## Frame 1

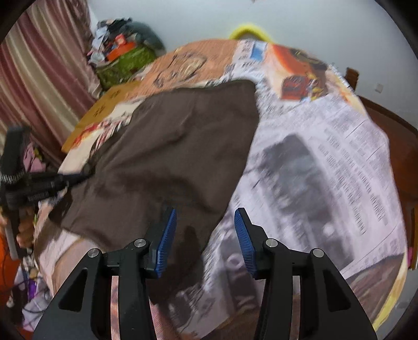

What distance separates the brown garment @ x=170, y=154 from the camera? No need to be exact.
Looks like 9 inches.
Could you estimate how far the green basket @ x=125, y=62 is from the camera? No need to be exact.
That's 43 inches.
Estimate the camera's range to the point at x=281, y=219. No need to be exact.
About 6 inches from the camera.
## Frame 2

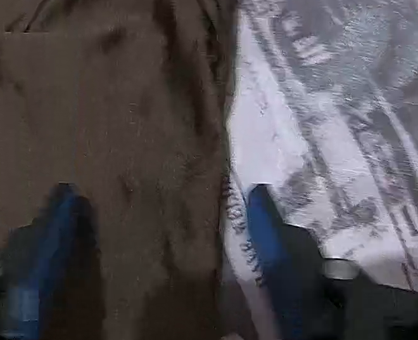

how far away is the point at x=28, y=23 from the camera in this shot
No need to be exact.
6 inches, roughly.
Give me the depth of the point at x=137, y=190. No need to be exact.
Maybe 5 inches.
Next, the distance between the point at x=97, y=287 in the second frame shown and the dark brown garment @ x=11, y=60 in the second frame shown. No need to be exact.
I get 4 inches.
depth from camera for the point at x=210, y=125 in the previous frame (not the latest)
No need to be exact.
Estimated at 9 inches.
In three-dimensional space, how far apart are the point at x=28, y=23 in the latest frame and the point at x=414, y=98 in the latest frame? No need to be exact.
That's roughly 6 inches.
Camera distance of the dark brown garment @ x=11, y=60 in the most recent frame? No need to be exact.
5 inches.
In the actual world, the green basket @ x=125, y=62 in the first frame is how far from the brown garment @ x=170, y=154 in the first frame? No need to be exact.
Somewhere around 59 inches.
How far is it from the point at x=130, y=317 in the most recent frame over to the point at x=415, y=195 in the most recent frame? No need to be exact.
~4 inches
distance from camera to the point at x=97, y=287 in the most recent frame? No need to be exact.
Its depth is about 4 inches.
